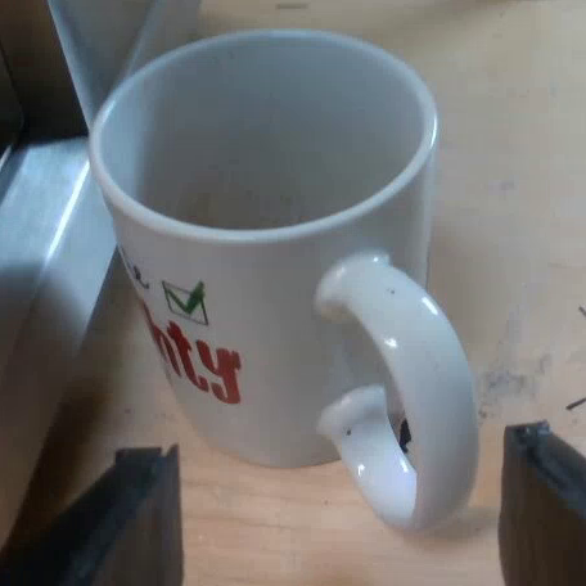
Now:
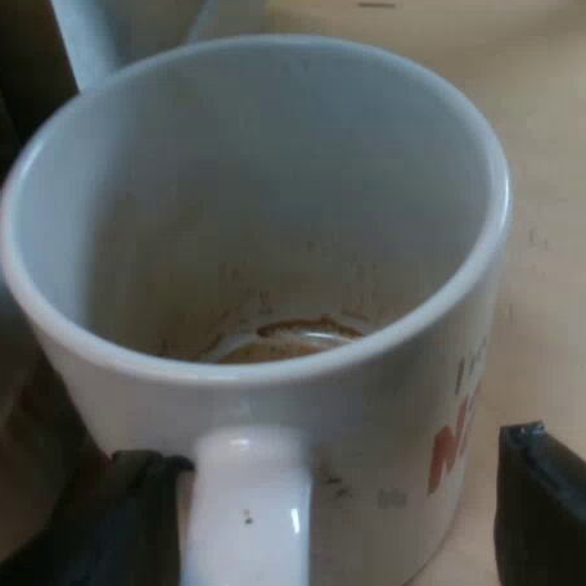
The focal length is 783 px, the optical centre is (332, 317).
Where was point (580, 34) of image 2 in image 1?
[458, 19]
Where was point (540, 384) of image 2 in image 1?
[433, 271]
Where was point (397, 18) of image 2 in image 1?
[310, 16]
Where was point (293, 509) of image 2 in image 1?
moved
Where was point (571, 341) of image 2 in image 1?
[455, 240]
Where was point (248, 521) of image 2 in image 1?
moved
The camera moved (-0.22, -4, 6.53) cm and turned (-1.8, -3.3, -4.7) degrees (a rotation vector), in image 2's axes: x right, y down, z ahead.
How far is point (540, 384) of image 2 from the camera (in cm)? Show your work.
Same point in image 1: (433, 271)
Lens distortion: small
With the camera's turn undone = (433, 271) rotated by (1.8, 3.3, 4.7) degrees = (484, 256)
Disparity in y = 256 − 384 = -128 px
Pixels from centre = 256 − 317 = -61 px
Depth = (focal length × move down − pixels from centre × move ahead) / disparity = (783 × (-4) − (-61) × 6.53) / (-128) = (-3132 − (-398.33)) / (-128) = -2733.67 / (-128) = 21.4 cm
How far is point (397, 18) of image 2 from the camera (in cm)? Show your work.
Same point in image 1: (310, 16)
Lens distortion: small
With the camera's turn undone = (310, 16) rotated by (1.8, 3.3, 4.7) degrees = (381, -12)
Disparity in y = -12 − 18 = -30 px
Pixels from centre = -12 − 317 = -329 px
Depth = (focal length × move down − pixels from centre × move ahead) / disparity = (783 × (-4) − (-329) × 6.53) / (-30) = (-3132 − (-2148.37)) / (-30) = -983.63 / (-30) = 32.8 cm
